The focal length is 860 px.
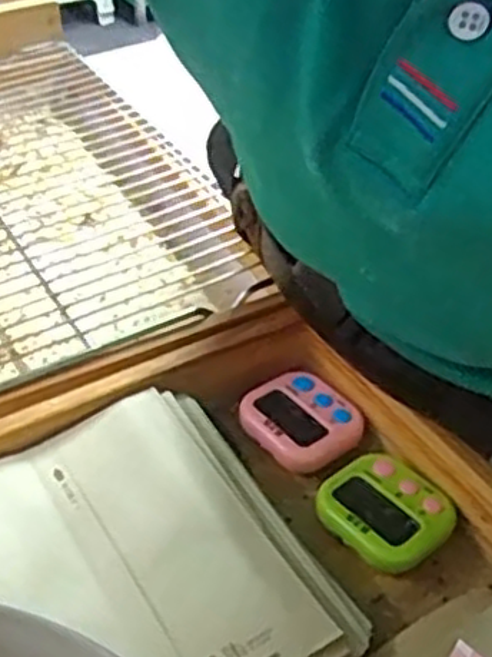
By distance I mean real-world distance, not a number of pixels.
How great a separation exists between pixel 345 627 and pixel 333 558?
7.7 cm

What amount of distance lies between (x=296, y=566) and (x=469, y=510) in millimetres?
104

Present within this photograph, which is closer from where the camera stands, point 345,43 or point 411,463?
point 345,43

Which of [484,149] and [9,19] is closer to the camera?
[484,149]

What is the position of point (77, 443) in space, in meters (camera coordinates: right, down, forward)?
(-0.091, 0.062, 0.461)

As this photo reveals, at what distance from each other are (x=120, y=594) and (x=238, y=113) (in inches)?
9.07

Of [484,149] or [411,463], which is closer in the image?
[484,149]

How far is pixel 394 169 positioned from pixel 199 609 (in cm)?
23.4

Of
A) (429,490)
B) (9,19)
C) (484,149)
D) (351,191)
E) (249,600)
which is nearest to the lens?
(484,149)

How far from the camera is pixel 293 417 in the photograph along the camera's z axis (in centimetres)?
50.4

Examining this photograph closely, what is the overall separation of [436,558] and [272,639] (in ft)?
0.387

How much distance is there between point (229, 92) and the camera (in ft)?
0.973

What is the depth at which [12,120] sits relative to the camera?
0.752 metres

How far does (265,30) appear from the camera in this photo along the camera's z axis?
0.247m

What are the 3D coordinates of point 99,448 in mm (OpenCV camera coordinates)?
(-79, 65, 460)

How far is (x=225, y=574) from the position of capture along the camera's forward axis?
0.404m

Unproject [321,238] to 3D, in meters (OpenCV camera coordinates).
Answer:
(0.027, -0.033, 0.316)

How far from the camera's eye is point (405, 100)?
0.234 metres

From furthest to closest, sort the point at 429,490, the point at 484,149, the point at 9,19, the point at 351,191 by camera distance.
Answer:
the point at 9,19 > the point at 429,490 > the point at 351,191 > the point at 484,149

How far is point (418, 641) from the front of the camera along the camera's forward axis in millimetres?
394

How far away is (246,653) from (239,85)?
9.35 inches

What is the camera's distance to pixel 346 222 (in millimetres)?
284

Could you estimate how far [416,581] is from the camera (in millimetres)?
443
